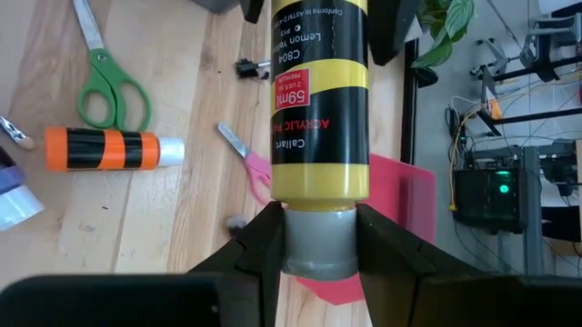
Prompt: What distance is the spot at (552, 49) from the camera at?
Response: The spot at (552, 49) sits about 291.3 centimeters away.

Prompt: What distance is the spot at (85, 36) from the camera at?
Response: The spot at (85, 36) sits about 24.8 centimeters away.

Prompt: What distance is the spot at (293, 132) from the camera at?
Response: The spot at (293, 132) sits about 9.1 centimeters away.

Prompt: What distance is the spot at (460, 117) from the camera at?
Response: The spot at (460, 117) sits about 299.7 centimeters away.

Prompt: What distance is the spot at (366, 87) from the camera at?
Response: The spot at (366, 87) sits about 9.6 centimeters away.

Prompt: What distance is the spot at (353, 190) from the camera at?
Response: The spot at (353, 190) sits about 9.0 centimeters away.

